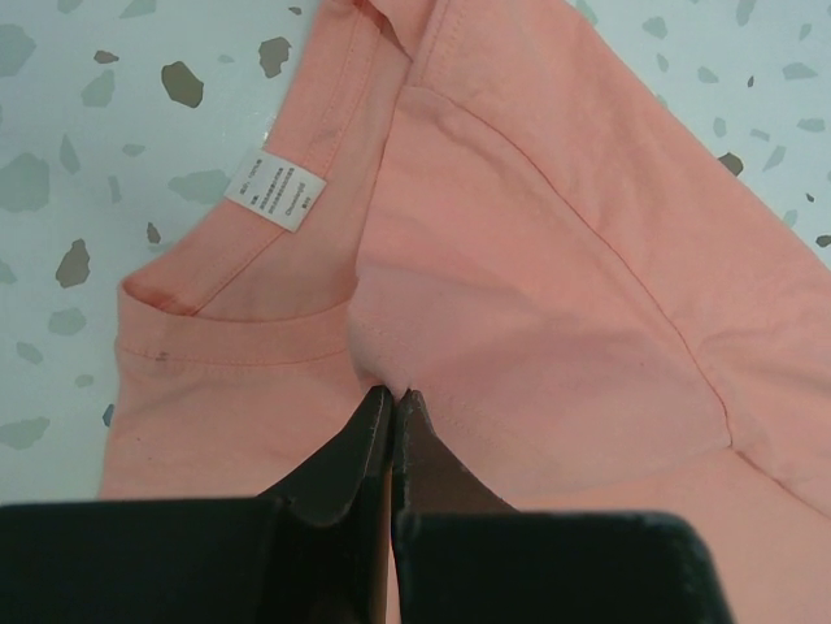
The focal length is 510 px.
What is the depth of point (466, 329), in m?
0.224
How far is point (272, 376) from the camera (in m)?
0.223
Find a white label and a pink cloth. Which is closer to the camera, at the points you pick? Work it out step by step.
White label: at (269, 185), depth ≈ 21.2 cm
Pink cloth: at (607, 324), depth ≈ 23.7 cm
Depths: 21.2 < 23.7
Closer to the camera: white label
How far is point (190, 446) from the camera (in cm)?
22.1
